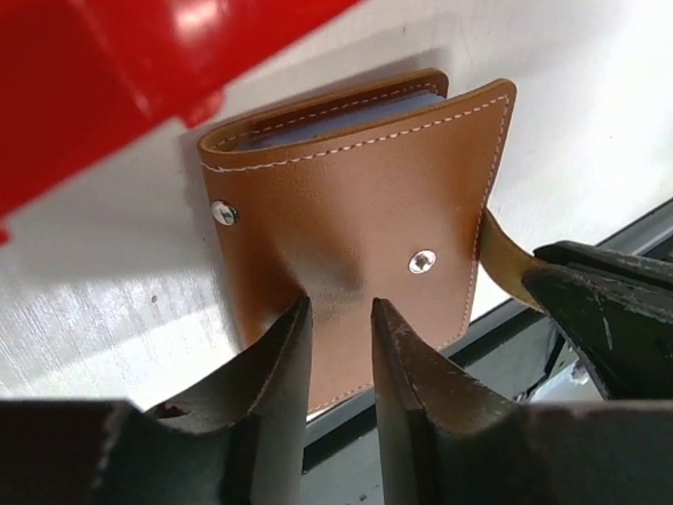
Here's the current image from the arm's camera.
Work out how far pixel <616, 271> is from the card holder near <344, 207>. Answer in a sentence.
Answer:
A string stretched from pixel <616, 271> to the card holder near <344, 207> would measure 3.0 inches.
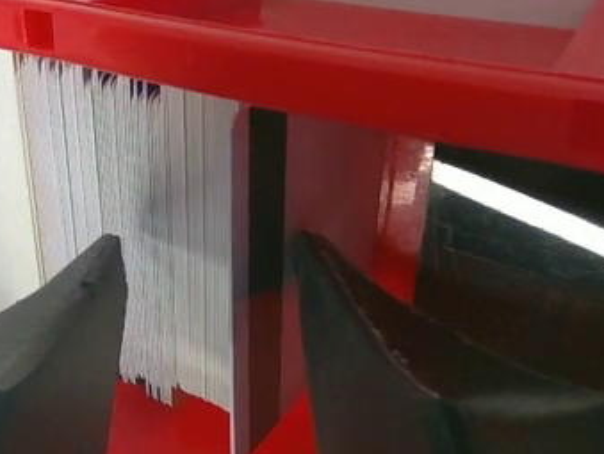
Work out how far the credit cards near <136, 212> is from the red bin near <412, 70>. Answer in a sentence.
Answer:
A string stretched from the credit cards near <136, 212> to the red bin near <412, 70> would measure 2.8 inches.
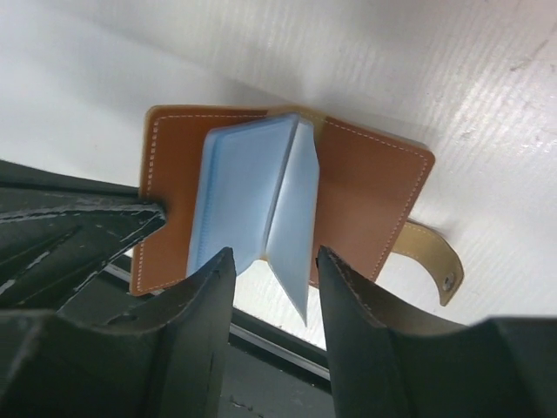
Work out how far the snap near <449, 282> is from pixel <329, 287>. Answer in a sentence.
Answer:
A string stretched from the snap near <449, 282> to pixel <329, 287> would measure 3.8 inches.
